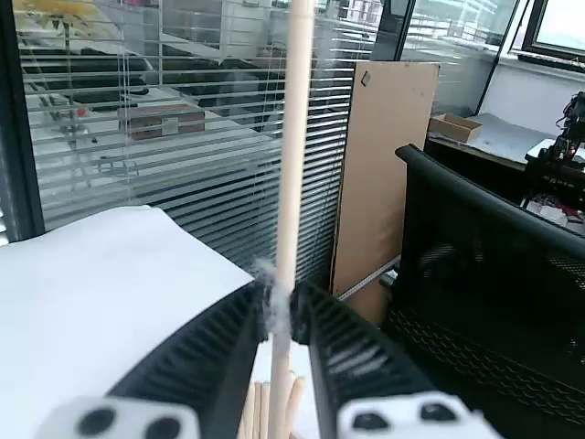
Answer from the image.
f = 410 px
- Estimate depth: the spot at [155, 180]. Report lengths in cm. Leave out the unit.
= 75.8
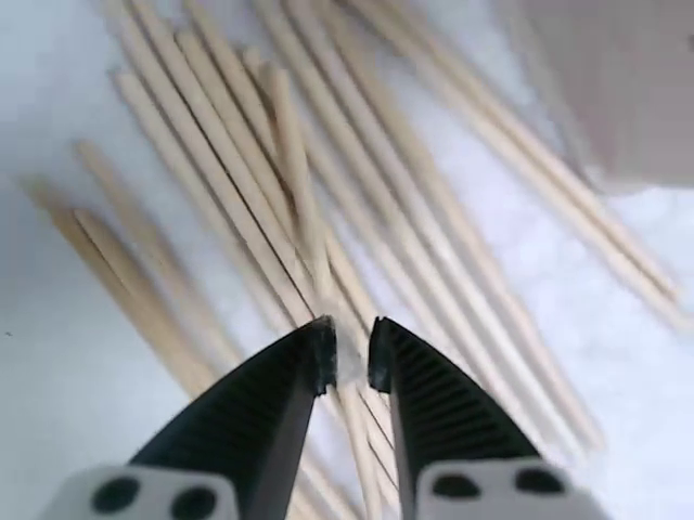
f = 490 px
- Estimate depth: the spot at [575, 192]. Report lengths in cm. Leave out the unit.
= 18.4
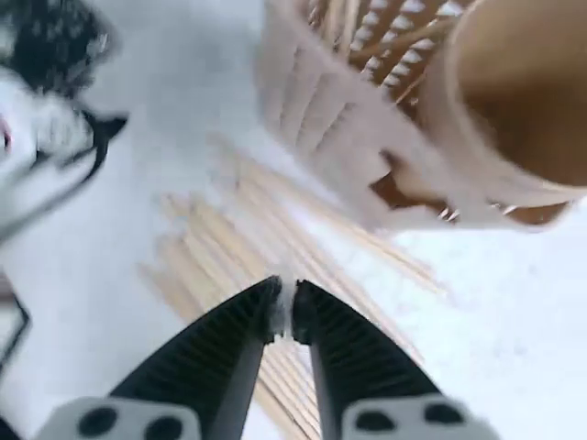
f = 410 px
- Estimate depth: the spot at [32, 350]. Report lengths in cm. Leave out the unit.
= 29.2
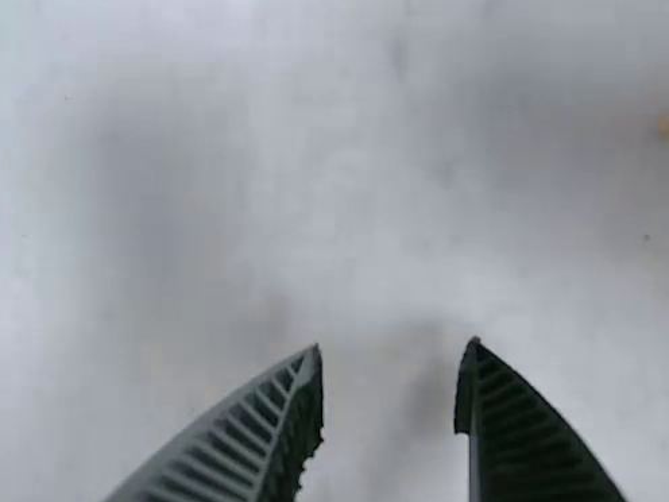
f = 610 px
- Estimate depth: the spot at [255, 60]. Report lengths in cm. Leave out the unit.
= 19.2
